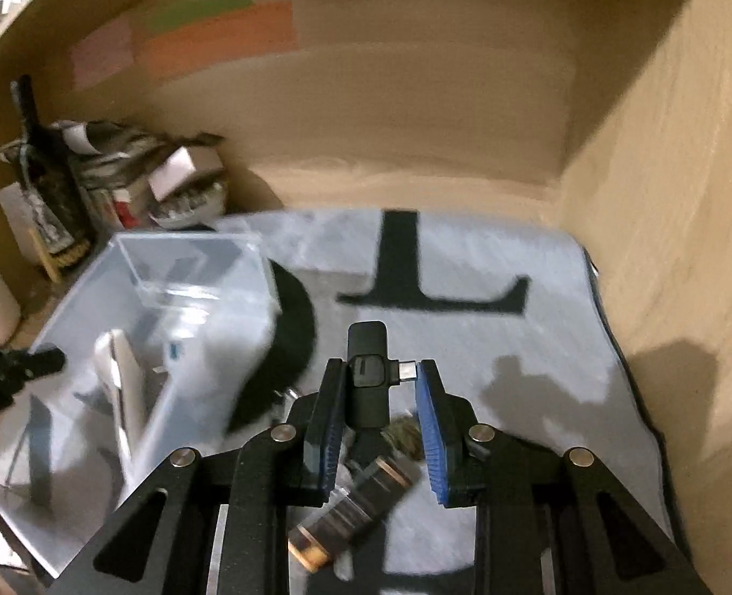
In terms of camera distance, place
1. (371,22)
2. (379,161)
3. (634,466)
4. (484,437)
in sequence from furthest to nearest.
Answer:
(379,161)
(371,22)
(634,466)
(484,437)

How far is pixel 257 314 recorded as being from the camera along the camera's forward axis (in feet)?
0.878

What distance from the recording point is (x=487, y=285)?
11.38 inches

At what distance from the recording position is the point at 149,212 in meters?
0.346

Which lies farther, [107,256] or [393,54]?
[393,54]

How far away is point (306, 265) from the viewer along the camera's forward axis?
316 mm

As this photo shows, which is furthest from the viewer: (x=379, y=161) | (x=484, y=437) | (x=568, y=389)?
(x=379, y=161)

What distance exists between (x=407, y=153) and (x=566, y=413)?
31.7 cm

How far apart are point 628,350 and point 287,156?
0.418 meters

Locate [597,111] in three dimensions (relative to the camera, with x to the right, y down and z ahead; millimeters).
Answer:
(227, -183, 229)

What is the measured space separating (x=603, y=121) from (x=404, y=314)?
0.883ft

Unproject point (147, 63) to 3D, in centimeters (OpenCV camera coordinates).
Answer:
(-29.4, -30.4, 28.3)

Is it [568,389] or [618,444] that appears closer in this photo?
[618,444]

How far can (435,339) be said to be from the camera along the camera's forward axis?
250mm

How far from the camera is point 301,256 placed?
1.066 ft

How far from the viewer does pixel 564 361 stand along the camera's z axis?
0.727ft

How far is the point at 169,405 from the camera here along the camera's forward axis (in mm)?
134

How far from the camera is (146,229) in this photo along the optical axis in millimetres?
339

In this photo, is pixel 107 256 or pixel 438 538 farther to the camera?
pixel 107 256

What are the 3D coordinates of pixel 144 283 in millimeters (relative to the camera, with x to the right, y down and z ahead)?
(-221, -13, 277)

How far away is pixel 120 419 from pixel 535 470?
225 millimetres

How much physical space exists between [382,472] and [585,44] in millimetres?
429

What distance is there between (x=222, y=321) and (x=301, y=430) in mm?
215
